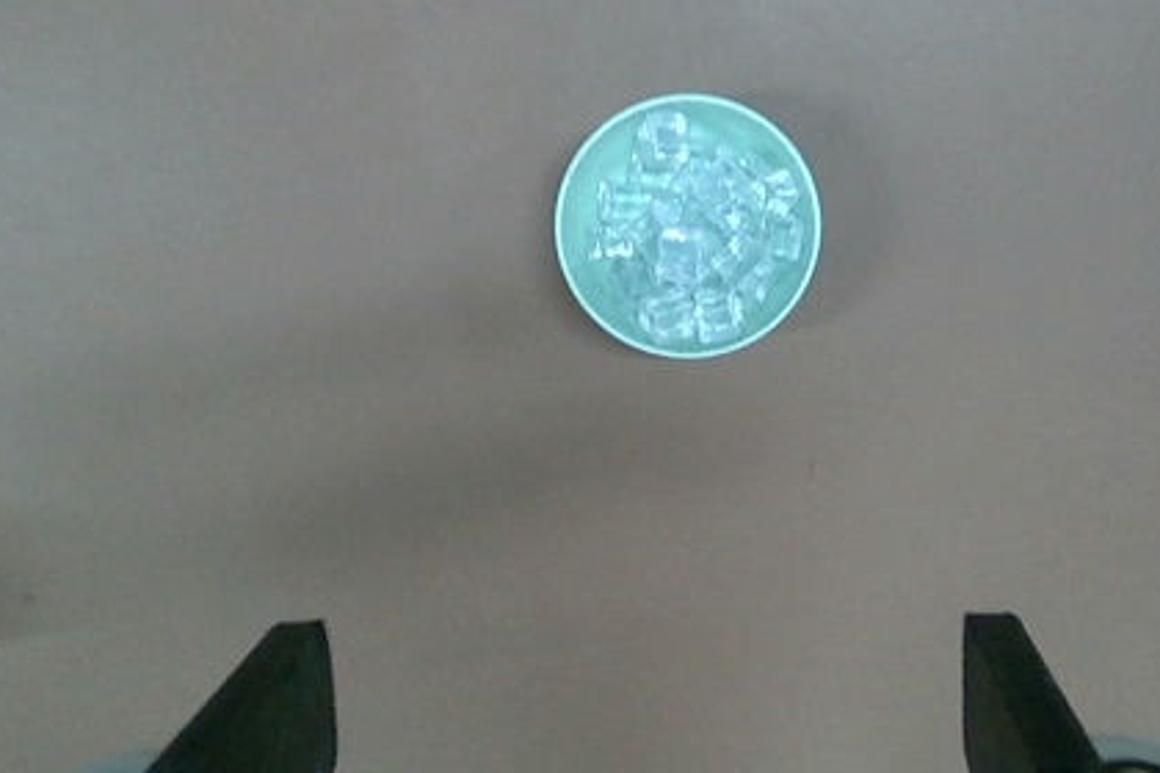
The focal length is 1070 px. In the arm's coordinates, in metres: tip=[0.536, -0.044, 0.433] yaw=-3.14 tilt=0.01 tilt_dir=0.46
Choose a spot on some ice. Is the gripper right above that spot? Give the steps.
Ice: at (691, 241)
Going straight down, the gripper lands at: (698, 269)
Gap right in the picture ≈ -0.004 m
Gap up in the picture ≈ 0.015 m
Picture right, in the arm's axes = (cos(yaw), sin(yaw)) = (cos(-3.14), sin(-3.14)) = (-1.000, -0.002)
Picture up, in the arm's axes = (-sin(yaw), cos(yaw)) = (0.002, -1.000)
Move = gap right × picture right + gap up × picture up = -0.004 × (-1.000, -0.002) + 0.015 × (0.002, -1.000) = (0.004, -0.015) m
New position = tip + move = (0.536, -0.044) + (0.004, -0.015) = (0.540, -0.059) m
Length of the move = √(0.004² + (-0.015)²) = 0.016 m
Lined up (within 0.02 m)? 0.016 < 0.02, so yes
